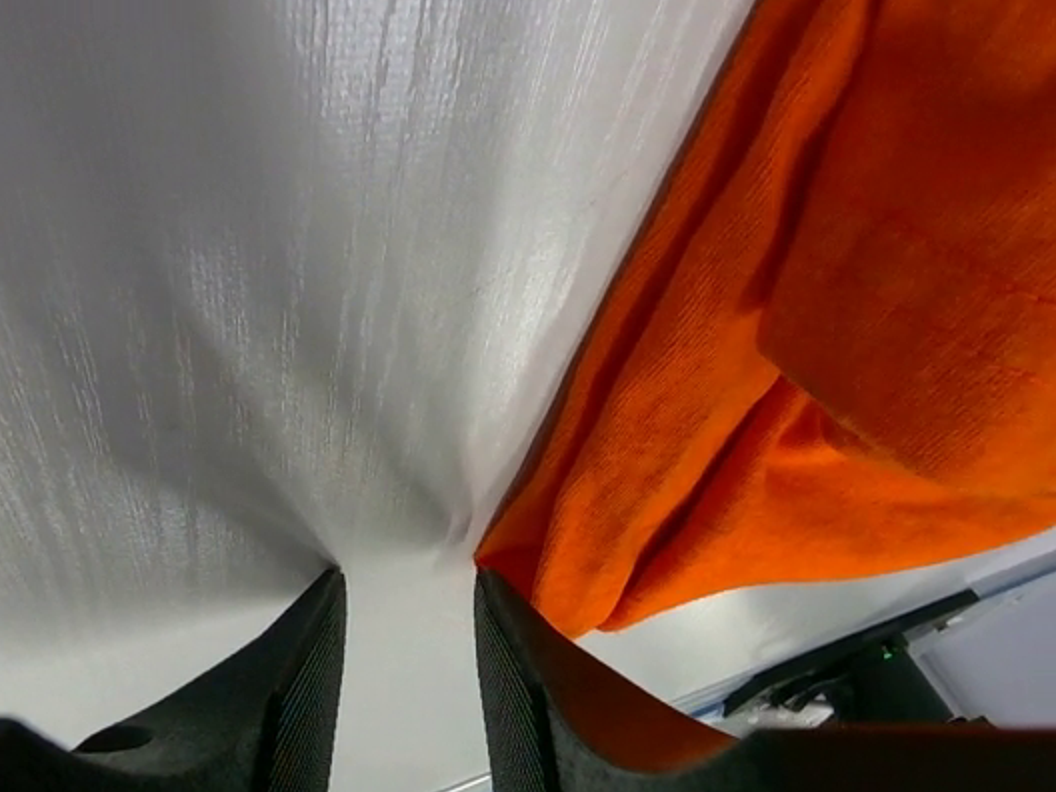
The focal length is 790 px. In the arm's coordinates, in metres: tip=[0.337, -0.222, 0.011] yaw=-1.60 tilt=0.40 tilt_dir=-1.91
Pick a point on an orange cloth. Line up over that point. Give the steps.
Orange cloth: pixel (769, 293)
Spot straight below the gripper: (400, 569)
Offset right in the picture ≈ 0.048 m
Offset up in the picture ≈ 0.064 m
Picture right, in the arm's axes = (cos(yaw), sin(yaw)) = (cos(-1.60), sin(-1.60)) = (-0.029, -1.000)
Picture up, in the arm's axes = (-sin(yaw), cos(yaw)) = (1.000, -0.029)
Move = offset right × picture right + offset up × picture up = 0.048 × (-0.029, -1.000) + 0.064 × (1.000, -0.029) = (0.063, -0.050) m
Target = tip + move = (0.337, -0.222) + (0.063, -0.050) = (0.400, -0.272) m
Distance to move = √(0.063² + (-0.050)²) = 0.080 m
Already lined up (within 0.02 m)? 0.080 ≥ 0.02, so no
